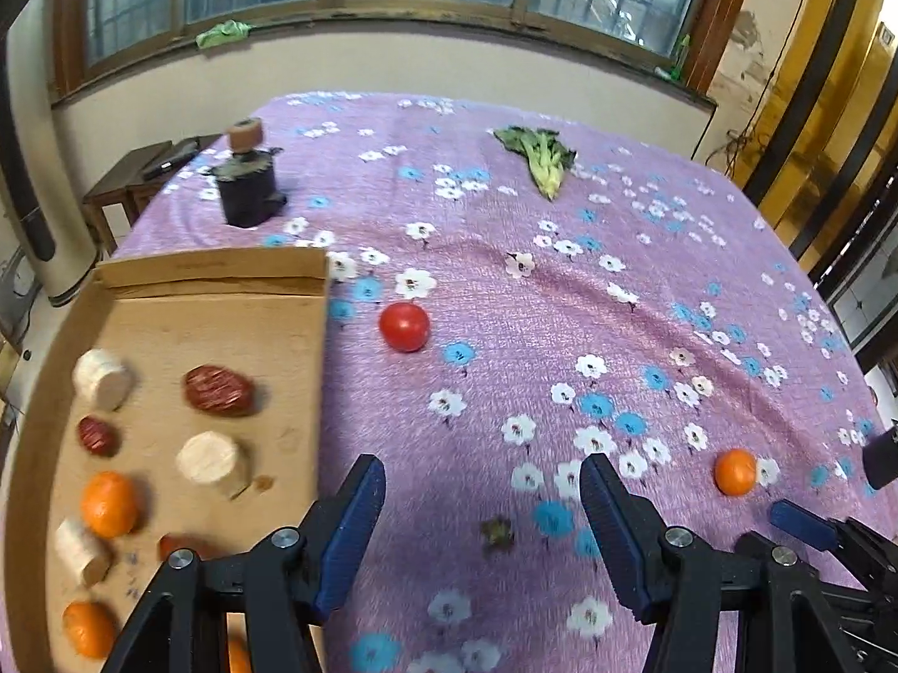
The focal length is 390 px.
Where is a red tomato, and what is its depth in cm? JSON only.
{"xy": [404, 327], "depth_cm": 22.5}
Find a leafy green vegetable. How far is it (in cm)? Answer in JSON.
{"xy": [539, 158], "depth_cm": 41.1}
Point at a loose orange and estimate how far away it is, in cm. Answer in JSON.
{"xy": [737, 471], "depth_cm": 20.6}
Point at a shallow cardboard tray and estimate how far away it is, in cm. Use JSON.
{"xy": [206, 276], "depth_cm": 21.6}
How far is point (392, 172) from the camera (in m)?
0.37
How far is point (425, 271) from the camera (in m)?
0.27
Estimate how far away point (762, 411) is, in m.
0.25
